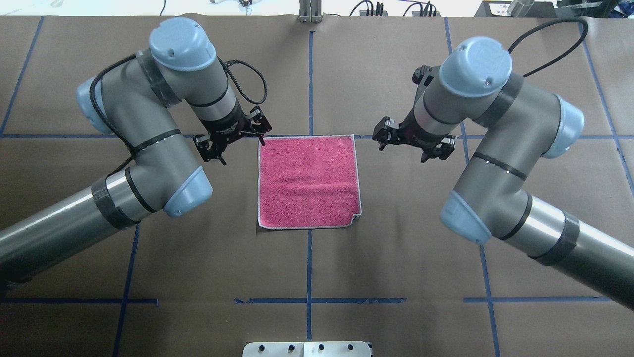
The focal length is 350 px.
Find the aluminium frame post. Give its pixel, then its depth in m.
(309, 11), 0.989 m
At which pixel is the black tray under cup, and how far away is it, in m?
(488, 9), 1.101 m
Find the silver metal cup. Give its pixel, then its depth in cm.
(517, 8), 107.7 cm
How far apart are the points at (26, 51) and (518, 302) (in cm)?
143.4
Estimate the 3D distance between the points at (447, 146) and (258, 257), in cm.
46.9
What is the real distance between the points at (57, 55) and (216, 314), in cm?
85.8
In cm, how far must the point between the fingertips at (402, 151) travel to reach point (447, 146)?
11.2
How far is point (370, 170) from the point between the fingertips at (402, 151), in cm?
13.9
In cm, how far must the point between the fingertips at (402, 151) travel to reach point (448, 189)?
19.6
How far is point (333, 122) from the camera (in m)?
0.916
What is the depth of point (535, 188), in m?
0.855
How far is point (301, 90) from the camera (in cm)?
94.5
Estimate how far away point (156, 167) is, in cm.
47.8
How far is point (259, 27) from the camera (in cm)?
102.5
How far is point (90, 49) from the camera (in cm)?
98.4
